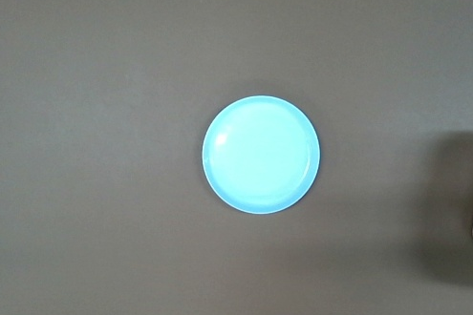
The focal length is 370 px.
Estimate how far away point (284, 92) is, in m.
0.591
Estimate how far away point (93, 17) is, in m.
0.576
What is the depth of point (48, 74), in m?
0.588
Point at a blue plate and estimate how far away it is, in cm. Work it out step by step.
Position in the image: (260, 148)
Edge pixels: (261, 95), (261, 213)
Size in pixels = 213 - 95 = 118 px
Actual size ≈ 18.5 cm
Distance = focal length · actual size / size in pixels = 370 · 18.5 / 118 = 58.0 cm
